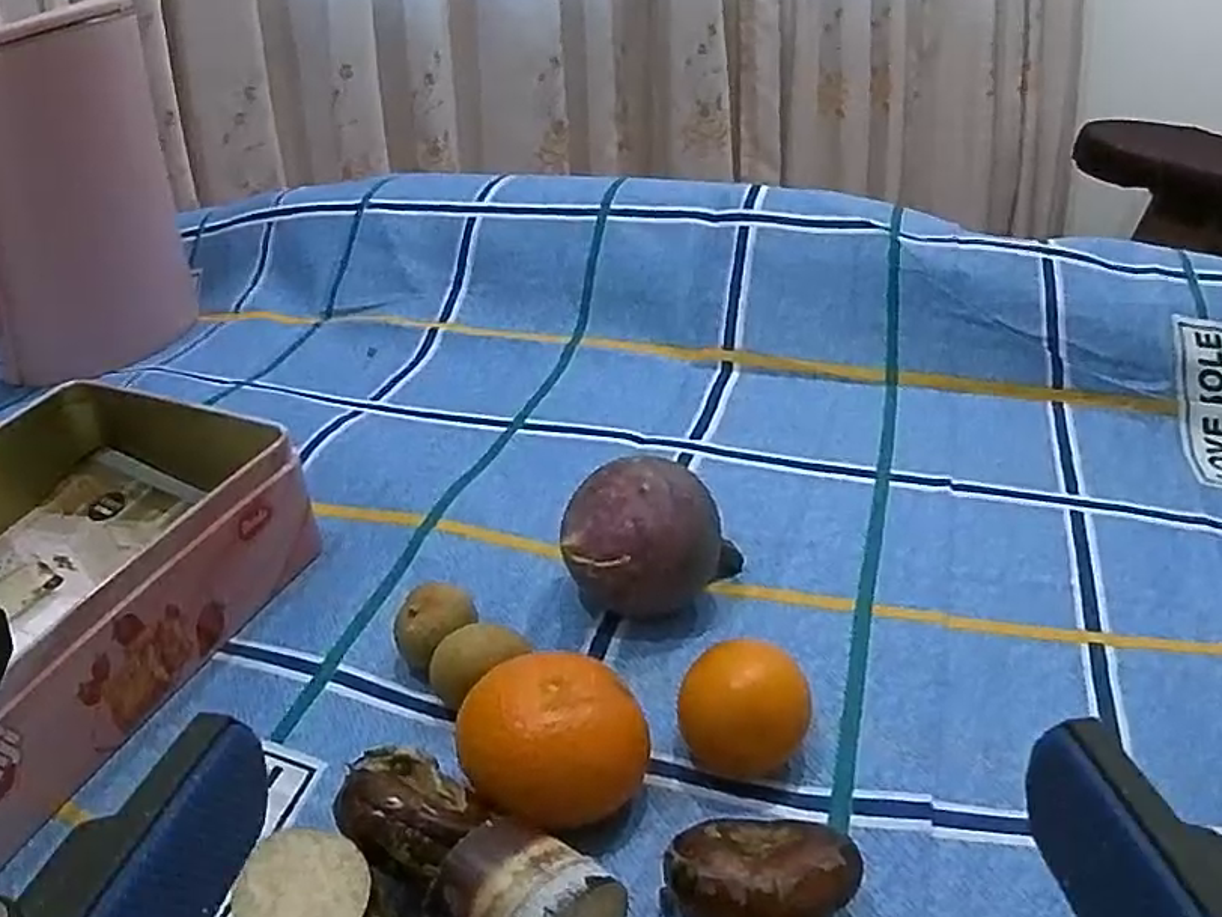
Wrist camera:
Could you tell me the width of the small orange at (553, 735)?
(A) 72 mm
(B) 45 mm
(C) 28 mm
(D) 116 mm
(B)
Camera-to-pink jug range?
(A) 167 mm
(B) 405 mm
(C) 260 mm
(B)
